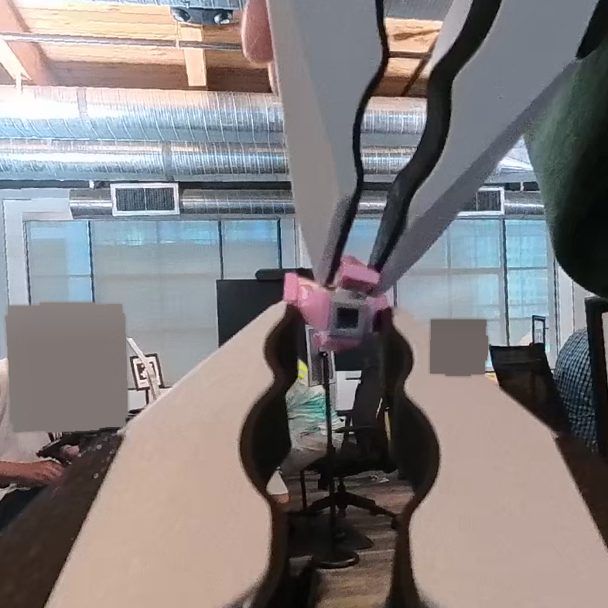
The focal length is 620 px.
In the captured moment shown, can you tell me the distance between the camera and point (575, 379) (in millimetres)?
2381

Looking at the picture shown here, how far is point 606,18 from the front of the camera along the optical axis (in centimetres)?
12.2

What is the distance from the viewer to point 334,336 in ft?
0.465

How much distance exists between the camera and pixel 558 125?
0.793 ft

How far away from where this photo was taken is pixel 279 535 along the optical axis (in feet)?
0.250

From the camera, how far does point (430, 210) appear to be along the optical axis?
0.134 m

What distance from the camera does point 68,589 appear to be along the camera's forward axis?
69 millimetres

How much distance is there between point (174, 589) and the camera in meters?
0.069
